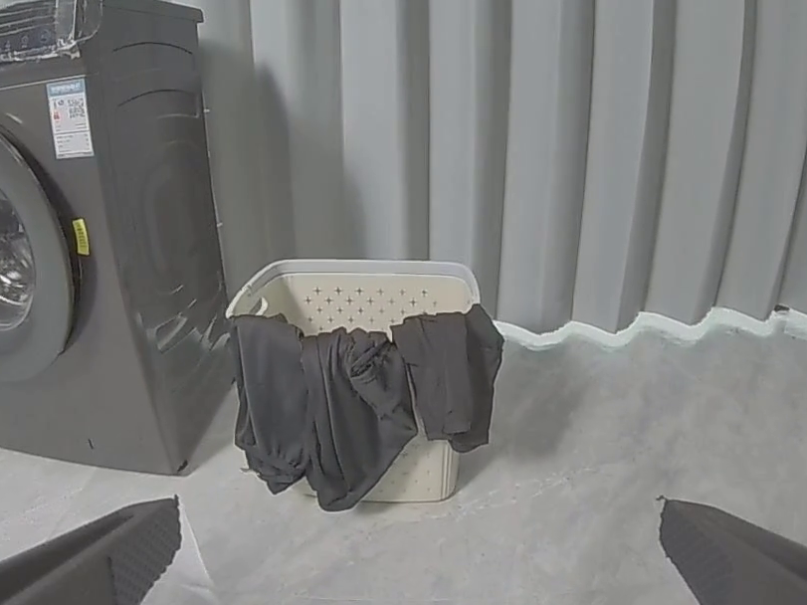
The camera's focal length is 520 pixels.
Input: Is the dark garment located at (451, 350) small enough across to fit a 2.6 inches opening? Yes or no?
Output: no
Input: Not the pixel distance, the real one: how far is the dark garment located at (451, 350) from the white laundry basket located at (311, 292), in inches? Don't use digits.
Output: fifteen inches
